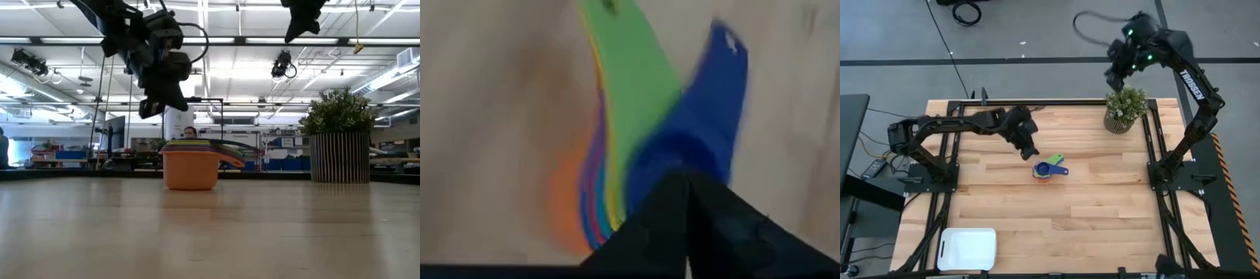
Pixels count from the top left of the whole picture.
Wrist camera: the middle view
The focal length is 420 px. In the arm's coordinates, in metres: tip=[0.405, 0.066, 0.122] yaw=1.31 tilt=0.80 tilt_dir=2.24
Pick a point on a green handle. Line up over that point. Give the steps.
Green handle: pixel (633, 77)
Spot straight below the gripper: (543, 209)
Offset right in the picture ~ 0.015 m
Offset up in the picture ~ 0.055 m
Picture right, in the arm's axes = (cos(yaw), sin(yaw)) = (cos(1.31), sin(1.31)) = (0.258, 0.966)
Picture up, in the arm's axes = (-sin(yaw), cos(yaw)) = (-0.966, 0.258)
Move = offset right * picture right + offset up * picture up = 0.015 * (0.258, 0.966) + 0.055 * (-0.966, 0.258) = (-0.049, 0.029) m
Goal = tip + move = (0.405, 0.066) + (-0.049, 0.029) = (0.356, 0.095) m
Distance to move = sqrt((-0.049)**2 + 0.029**2) = 0.057 m
Lined up before moving (within 0.02 m)? 0.057 >= 0.02, so no
